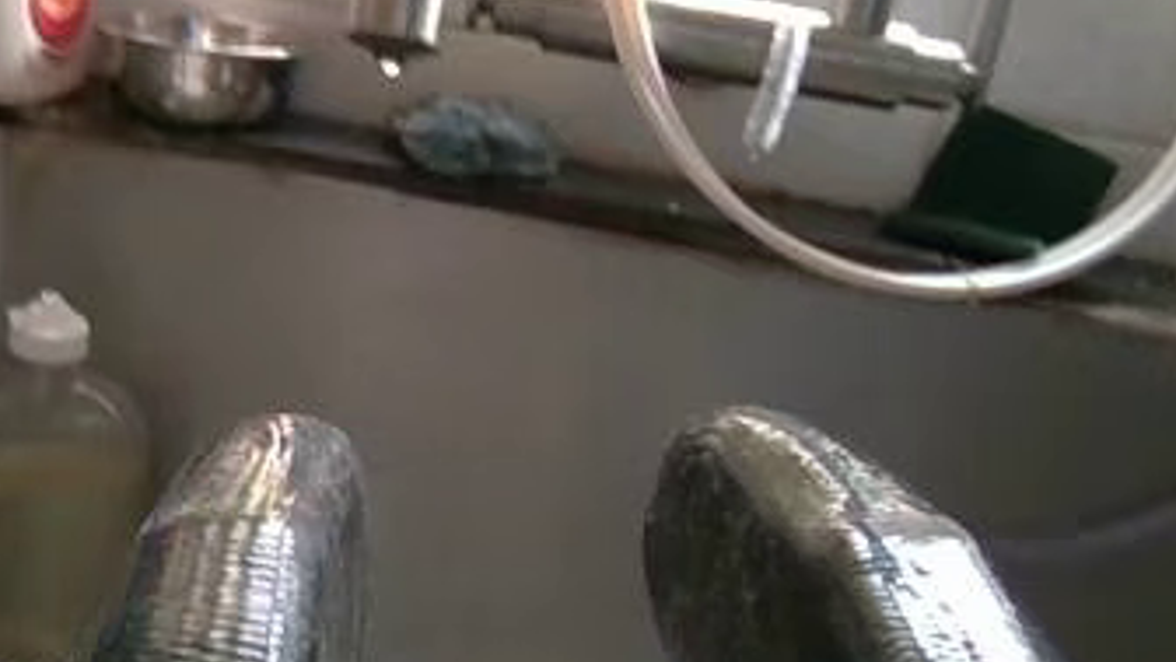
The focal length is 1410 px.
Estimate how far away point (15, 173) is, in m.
0.561
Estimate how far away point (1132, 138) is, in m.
0.543
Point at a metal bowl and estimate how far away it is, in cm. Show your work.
Location: (190, 71)
Edges: (117, 70), (292, 70)
Size in pixels = 292 - 117 = 175 px
Actual size ~ 6.9 cm
Depth = focal length * actual size / size in pixels = 1410 * 6.9 / 175 = 55.6 cm
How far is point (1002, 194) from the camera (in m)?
0.554
